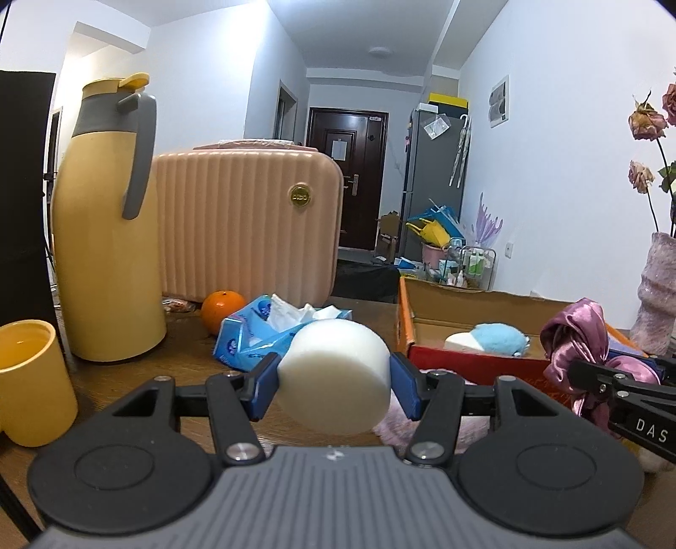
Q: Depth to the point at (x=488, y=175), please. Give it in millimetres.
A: approximately 2104 millimetres
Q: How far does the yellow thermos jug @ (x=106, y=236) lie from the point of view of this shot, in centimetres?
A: approximately 24.7 centimetres
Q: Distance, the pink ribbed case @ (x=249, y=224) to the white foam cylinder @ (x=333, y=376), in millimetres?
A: approximately 318 millimetres
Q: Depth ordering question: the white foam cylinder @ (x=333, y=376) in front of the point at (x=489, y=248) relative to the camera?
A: yes
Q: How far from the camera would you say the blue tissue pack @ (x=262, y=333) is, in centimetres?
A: approximately 32.8 centimetres
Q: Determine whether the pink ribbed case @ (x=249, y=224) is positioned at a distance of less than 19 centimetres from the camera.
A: no
